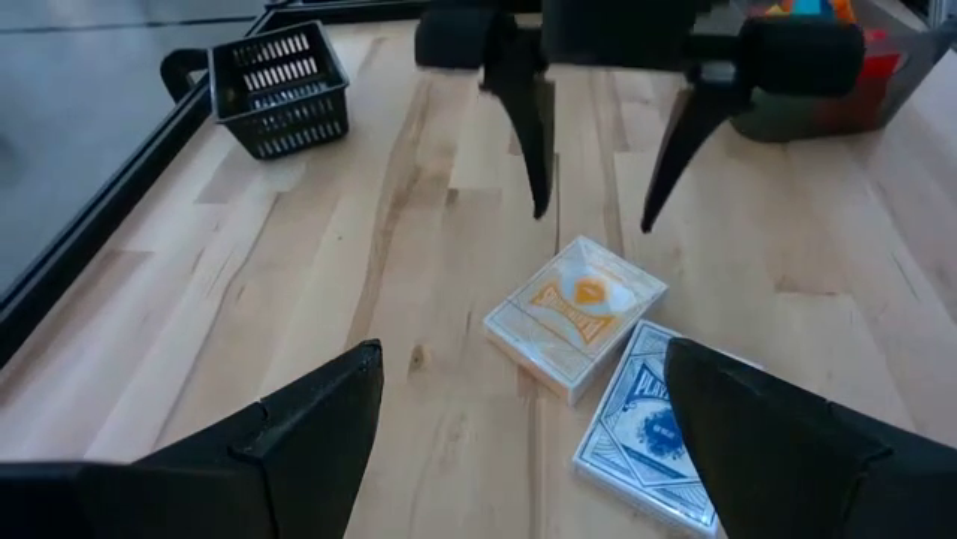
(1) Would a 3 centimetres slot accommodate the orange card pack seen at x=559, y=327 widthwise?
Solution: nope
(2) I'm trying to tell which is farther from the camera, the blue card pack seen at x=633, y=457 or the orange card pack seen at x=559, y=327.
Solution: orange card pack
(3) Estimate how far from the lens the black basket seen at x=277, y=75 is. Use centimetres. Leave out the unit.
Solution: 49.8
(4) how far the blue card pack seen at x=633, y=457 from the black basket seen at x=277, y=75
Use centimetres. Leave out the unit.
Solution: 48.9
